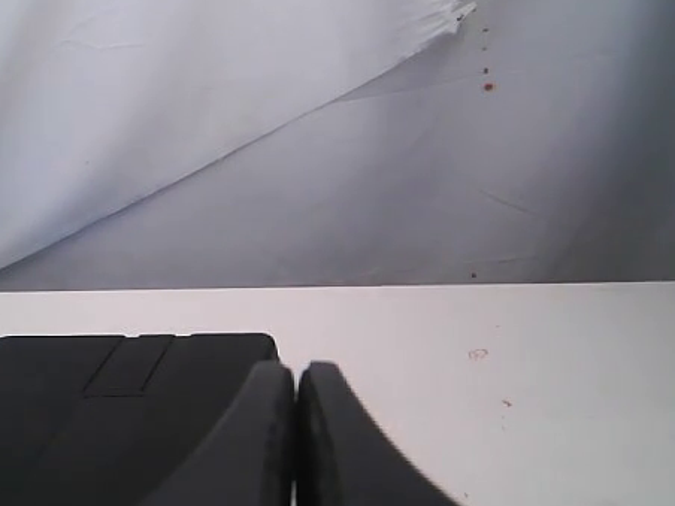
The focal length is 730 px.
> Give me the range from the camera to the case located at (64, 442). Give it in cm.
41.5cm.
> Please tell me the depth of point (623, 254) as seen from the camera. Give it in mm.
958mm.
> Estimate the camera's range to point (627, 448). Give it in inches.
18.4in.
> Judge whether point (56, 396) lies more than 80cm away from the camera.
No.
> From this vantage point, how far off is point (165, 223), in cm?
97.0cm.
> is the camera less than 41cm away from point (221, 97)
No.
